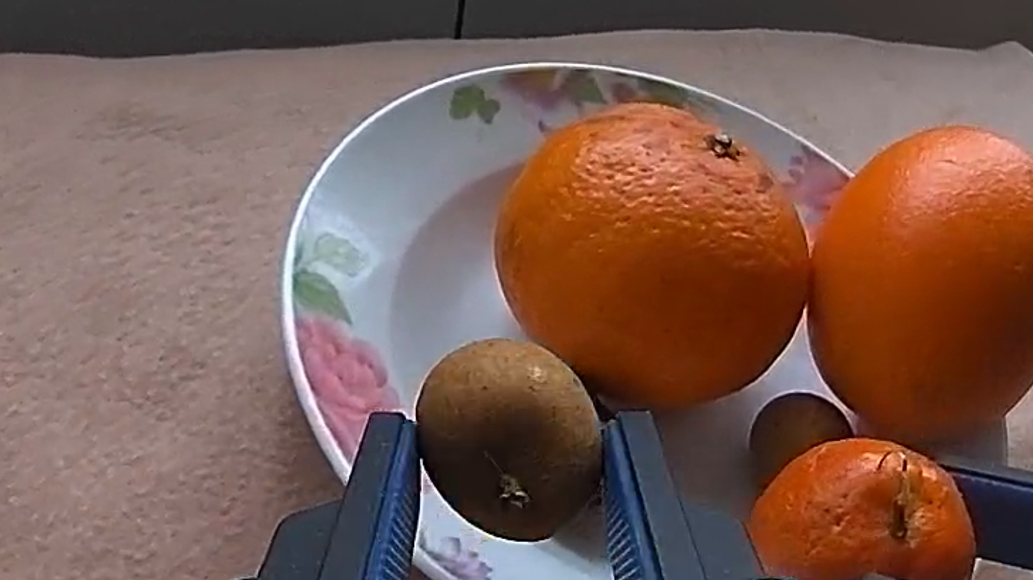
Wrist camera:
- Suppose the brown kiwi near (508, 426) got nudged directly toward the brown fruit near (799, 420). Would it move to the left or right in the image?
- right
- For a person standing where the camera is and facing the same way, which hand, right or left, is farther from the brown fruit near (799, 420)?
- left
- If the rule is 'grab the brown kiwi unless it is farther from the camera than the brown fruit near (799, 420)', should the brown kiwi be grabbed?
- yes
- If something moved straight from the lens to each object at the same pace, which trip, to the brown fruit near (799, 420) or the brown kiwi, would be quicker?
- the brown kiwi
